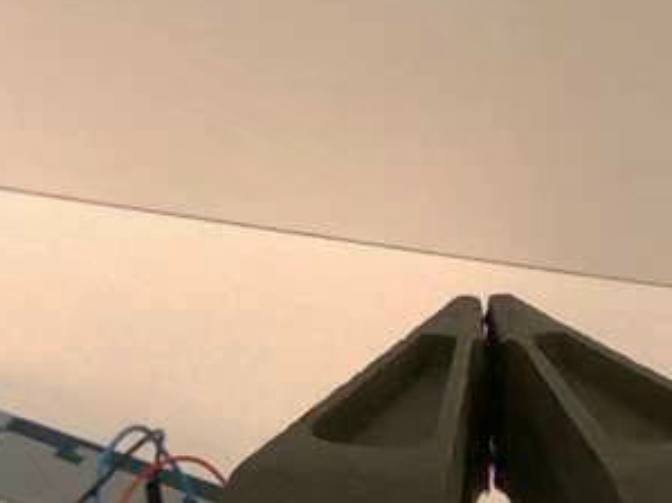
> How much distance separates the camera from point (464, 126)?
Roughly 65.4 cm.
> Let me check the distance from point (491, 189) to point (57, 153).
Roughly 36.0 cm.
> quick q: point (37, 50) under 200 cm from the cam? Answer yes or no.
Yes.
> Give an estimate of the distance between point (425, 434) and point (414, 117).
Roughly 58.2 cm.
> How far apart are point (37, 50) and point (464, 126) in real space, point to point?
Roughly 33.8 cm.
> I'd like the distance from the camera to point (165, 427).
Roughly 59.6 cm.
